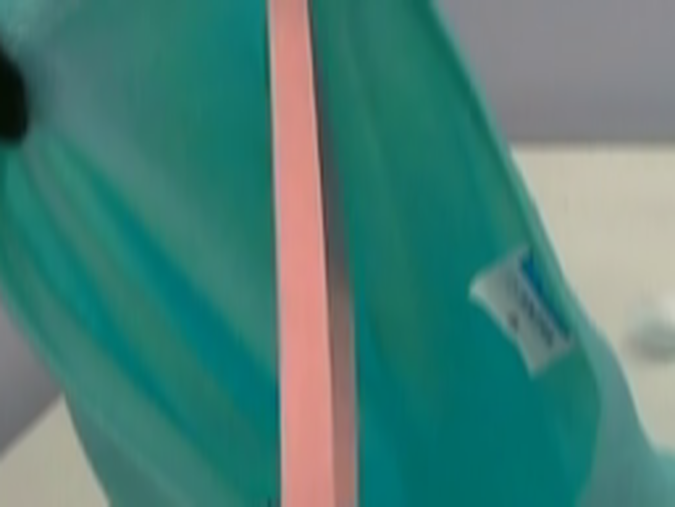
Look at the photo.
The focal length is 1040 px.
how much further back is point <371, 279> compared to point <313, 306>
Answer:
3.2 inches
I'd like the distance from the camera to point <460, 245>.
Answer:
9.0 inches
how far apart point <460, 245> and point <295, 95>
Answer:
2.9 inches
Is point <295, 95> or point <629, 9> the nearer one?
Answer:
point <295, 95>
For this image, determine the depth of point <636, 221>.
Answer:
27.9 inches
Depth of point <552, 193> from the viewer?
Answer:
30.8 inches
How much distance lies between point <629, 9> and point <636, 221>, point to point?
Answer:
6.7 inches
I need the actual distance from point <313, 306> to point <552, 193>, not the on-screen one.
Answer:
26.0 inches
